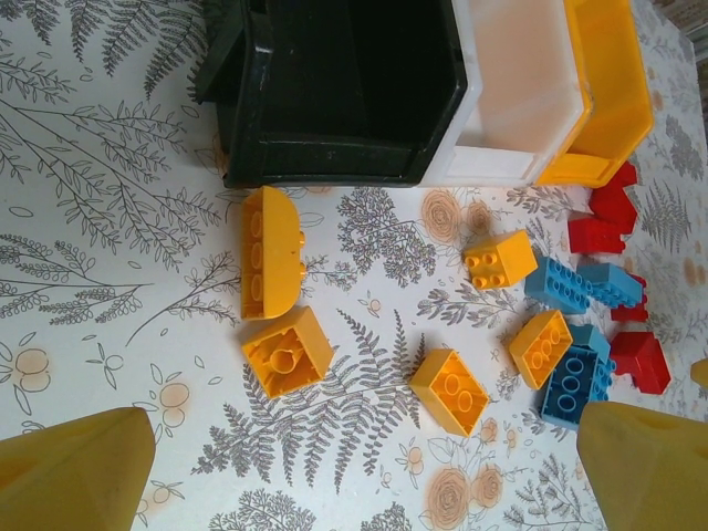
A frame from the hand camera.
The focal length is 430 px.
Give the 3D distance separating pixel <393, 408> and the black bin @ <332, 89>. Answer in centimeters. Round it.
20
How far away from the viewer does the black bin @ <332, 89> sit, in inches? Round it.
11
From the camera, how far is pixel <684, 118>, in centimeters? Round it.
64
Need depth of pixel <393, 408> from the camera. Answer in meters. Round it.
0.27
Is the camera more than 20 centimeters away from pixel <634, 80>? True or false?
true
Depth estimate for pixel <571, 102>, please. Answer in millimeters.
295
